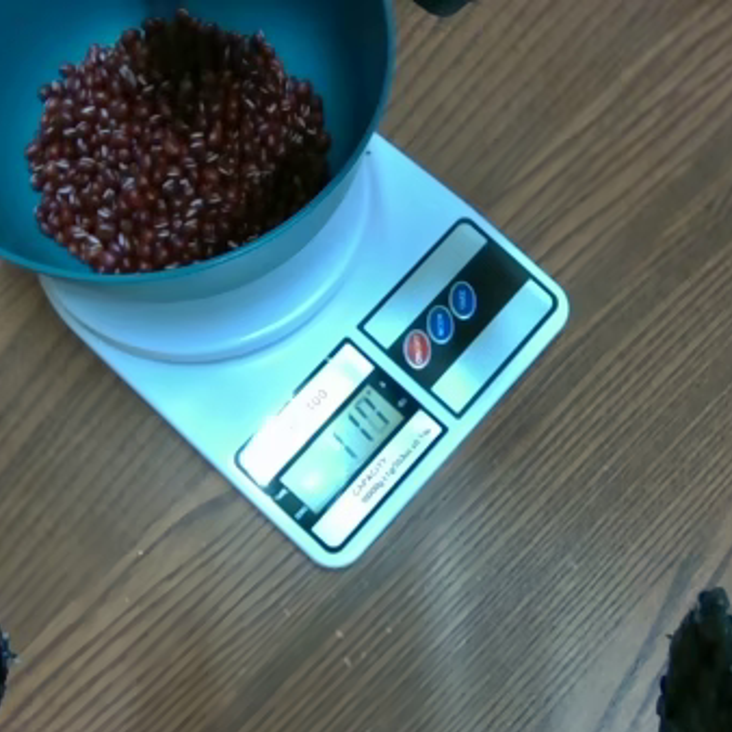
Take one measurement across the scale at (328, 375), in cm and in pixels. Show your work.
Actual span ≈ 14.9 cm
Edge pixels: (184, 435), (429, 178)
Apparent span = sqrt((429 - 184)^2 + (435 - 178)^2) = 355 px
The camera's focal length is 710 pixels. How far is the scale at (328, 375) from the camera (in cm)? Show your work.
Distance = focal length * actual span / apparent span = 710 * 14.9 / 355 = 29.8 cm
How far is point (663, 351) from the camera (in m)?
0.304
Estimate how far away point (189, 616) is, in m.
0.281
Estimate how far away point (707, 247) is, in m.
0.315
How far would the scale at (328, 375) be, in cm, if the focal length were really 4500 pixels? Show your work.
Distance = focal length * actual span / apparent span = 4500 * 14.9 / 355 = 188.9 cm
